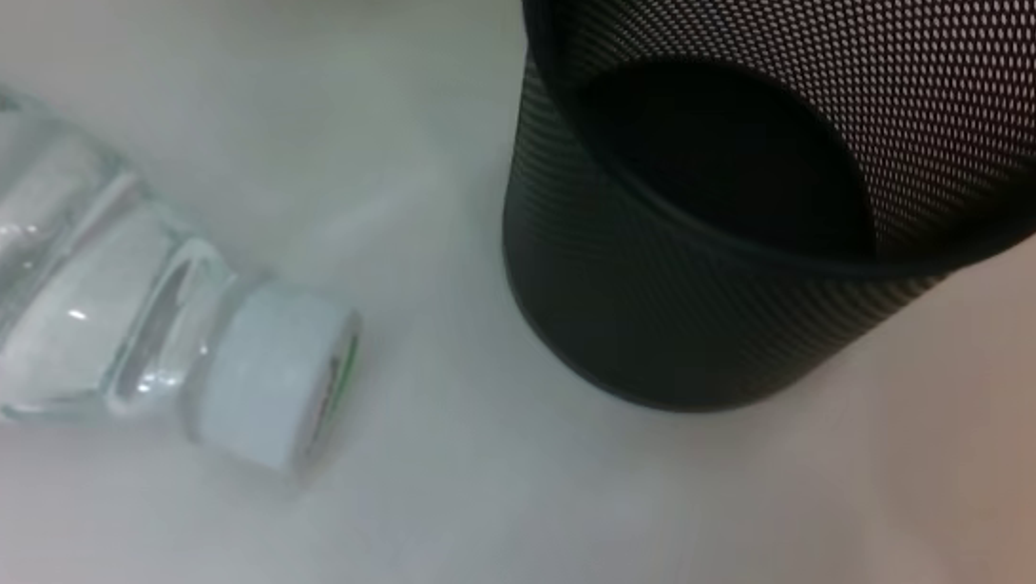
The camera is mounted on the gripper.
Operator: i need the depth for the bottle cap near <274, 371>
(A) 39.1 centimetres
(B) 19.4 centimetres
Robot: B
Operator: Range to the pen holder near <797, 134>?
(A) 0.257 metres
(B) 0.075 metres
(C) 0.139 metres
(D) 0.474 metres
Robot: A
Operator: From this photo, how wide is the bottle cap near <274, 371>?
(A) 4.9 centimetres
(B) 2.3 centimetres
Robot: B
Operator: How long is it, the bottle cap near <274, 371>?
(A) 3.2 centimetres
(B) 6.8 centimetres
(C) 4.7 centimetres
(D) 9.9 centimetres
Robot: A
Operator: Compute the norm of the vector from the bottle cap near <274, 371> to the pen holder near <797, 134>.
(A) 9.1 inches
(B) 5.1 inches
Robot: B
